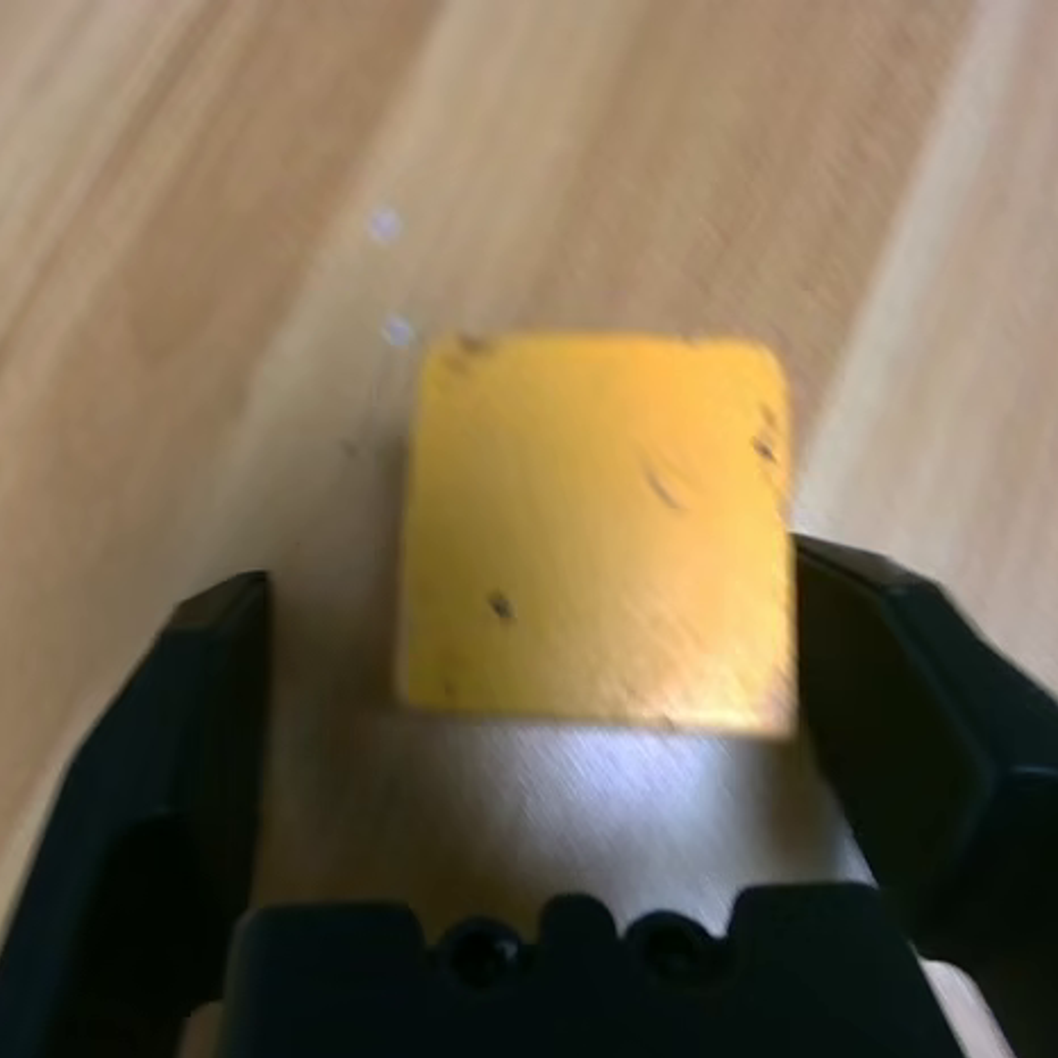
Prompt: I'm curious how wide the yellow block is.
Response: 4.3 cm.

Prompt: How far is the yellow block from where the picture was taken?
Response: 10.0 cm.

